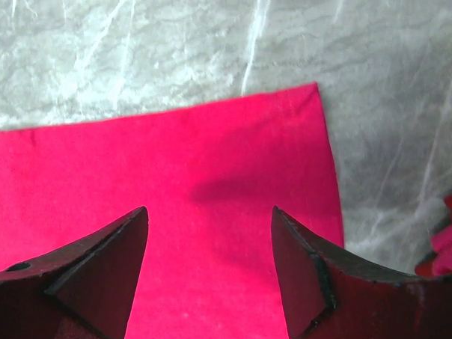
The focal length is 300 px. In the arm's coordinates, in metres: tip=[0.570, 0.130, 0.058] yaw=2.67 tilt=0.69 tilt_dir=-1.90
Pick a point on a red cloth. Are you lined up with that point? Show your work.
Red cloth: pixel (209, 168)
Spot straight below the gripper: (218, 195)
Offset right in the picture ≈ -0.006 m
Offset up in the picture ≈ 0.017 m
Picture right, in the arm's axes = (cos(yaw), sin(yaw)) = (cos(2.67), sin(2.67)) = (-0.891, 0.454)
Picture up, in the arm's axes = (-sin(yaw), cos(yaw)) = (-0.454, -0.891)
Move = offset right * picture right + offset up * picture up = -0.006 * (-0.891, 0.454) + 0.017 * (-0.454, -0.891) = (-0.002, -0.018) m
Target = tip + move = (0.570, 0.130) + (-0.002, -0.018) = (0.568, 0.112) m
Distance to move = sqrt((-0.002)^2 + (-0.018)^2) = 0.018 m
Lined up (within 0.02 m)? 0.018 < 0.02, so yes
